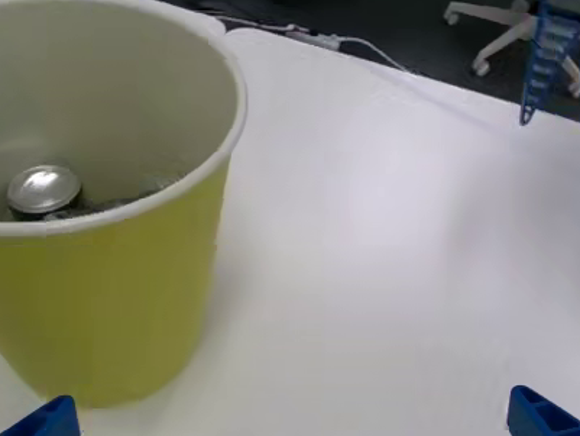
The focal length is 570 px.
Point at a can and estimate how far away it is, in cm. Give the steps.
Position in the image: (44, 190)
Edge pixels: (7, 190), (80, 190)
Size in the image = 80 - 7 = 73 px
Actual size ≈ 5.0 cm
Distance from the camera = focal length × actual size / size in the image = 570 × 5.0 / 73 = 39.0 cm
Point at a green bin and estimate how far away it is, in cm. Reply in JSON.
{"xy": [99, 288], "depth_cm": 28.9}
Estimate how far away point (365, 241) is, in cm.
56.7
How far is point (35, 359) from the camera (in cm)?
35.0
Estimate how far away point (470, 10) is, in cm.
245.9
